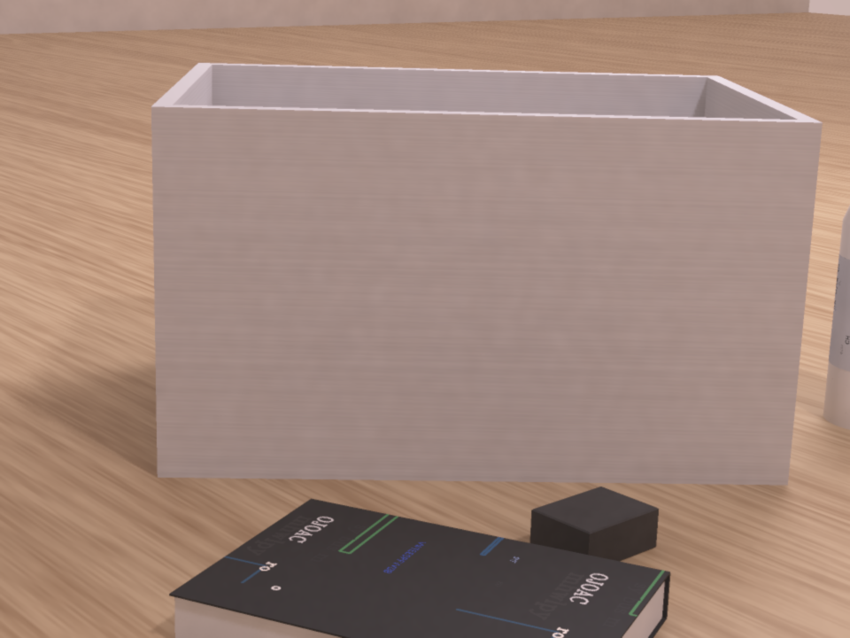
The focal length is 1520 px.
the block located at (x=597, y=525) z-depth - 79.3 centimeters
more distant of the book located at (x=413, y=585) / the spot at pixel (x=467, y=104) - the spot at pixel (x=467, y=104)
the block located at (x=597, y=525) / the spot at pixel (x=467, y=104) distance - 41.3 centimeters
the spot at pixel (x=840, y=281) depth estimate - 102.3 centimeters
far object the spot at pixel (x=397, y=629) vs the spot at pixel (x=605, y=498) - the spot at pixel (x=605, y=498)
measured depth of the spot at pixel (x=266, y=250) - 87.4 centimeters
distance camera to the spot at pixel (x=403, y=505) - 87.5 centimeters
camera depth of the spot at pixel (x=718, y=470) - 92.0 centimeters
